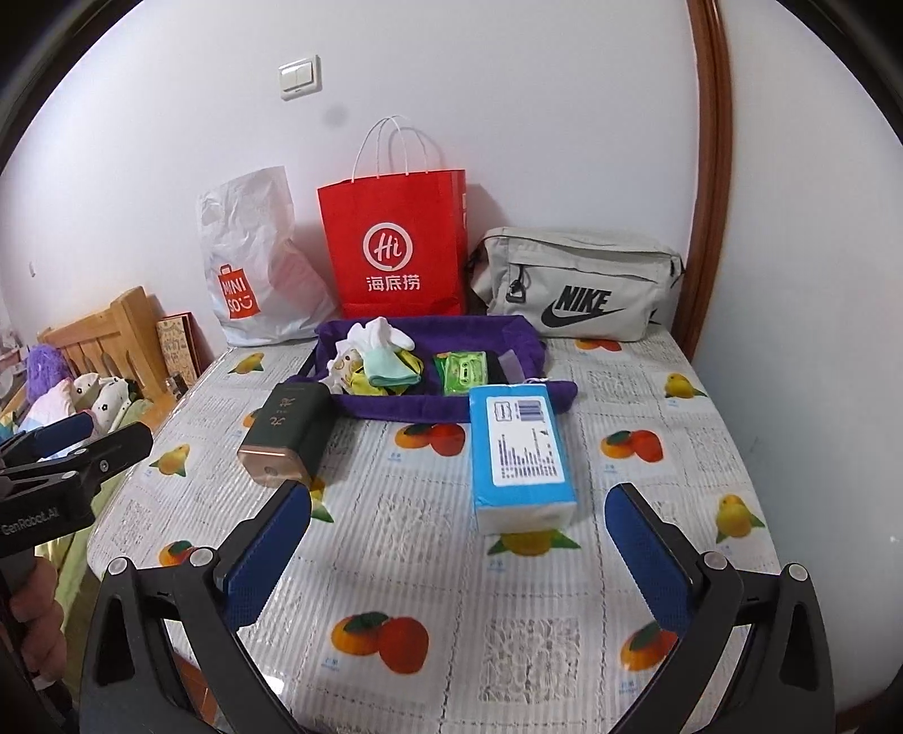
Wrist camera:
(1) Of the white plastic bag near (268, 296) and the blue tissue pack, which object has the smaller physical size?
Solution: blue tissue pack
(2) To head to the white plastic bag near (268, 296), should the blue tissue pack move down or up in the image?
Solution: up
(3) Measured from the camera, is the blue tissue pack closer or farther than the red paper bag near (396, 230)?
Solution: closer
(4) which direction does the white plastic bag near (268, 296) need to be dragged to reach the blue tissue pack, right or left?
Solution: right
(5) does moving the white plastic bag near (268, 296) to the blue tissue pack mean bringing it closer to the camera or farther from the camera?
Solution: closer
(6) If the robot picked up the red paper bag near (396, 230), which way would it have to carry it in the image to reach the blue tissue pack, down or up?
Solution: down
